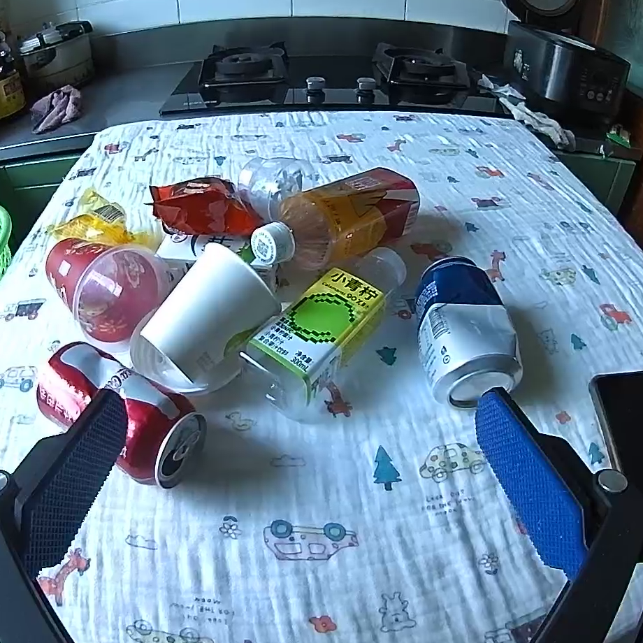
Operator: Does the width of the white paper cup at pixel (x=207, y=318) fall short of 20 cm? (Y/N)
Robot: Y
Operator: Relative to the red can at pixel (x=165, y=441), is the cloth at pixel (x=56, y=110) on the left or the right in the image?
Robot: left
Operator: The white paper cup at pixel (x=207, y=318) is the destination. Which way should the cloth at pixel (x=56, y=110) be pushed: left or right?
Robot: right
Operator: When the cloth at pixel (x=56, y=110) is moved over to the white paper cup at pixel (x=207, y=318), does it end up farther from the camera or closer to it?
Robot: closer
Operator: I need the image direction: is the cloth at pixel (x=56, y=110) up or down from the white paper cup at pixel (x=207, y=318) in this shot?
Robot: up
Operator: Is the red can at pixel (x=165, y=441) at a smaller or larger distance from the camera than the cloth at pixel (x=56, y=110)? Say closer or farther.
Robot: closer
